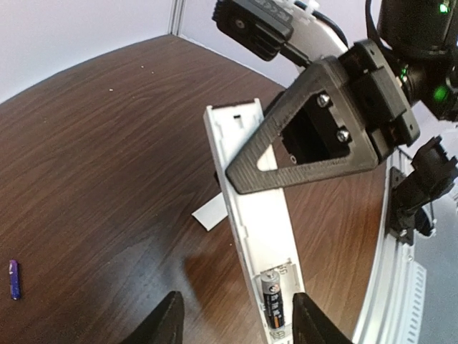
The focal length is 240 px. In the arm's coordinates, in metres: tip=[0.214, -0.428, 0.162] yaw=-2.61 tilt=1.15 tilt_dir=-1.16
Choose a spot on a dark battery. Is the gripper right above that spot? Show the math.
Dark battery: pixel (269, 277)
Spot straight below the gripper: (196, 330)
Offset right in the picture ≈ 0.020 m
Offset up in the picture ≈ 0.018 m
Picture right, in the arm's axes = (cos(yaw), sin(yaw)) = (cos(-2.61), sin(-2.61)) = (-0.862, -0.507)
Picture up, in the arm's axes = (-sin(yaw), cos(yaw)) = (0.507, -0.862)
Move = offset right × picture right + offset up × picture up = 0.020 × (-0.862, -0.507) + 0.018 × (0.507, -0.862) = (-0.008, -0.026) m
Target = tip + move = (0.214, -0.428) + (-0.008, -0.026) = (0.206, -0.454) m
Length of the move = √((-0.008)² + (-0.026)²) = 0.027 m
Lined up (within 0.02 m)? 0.027 ≥ 0.02, so no
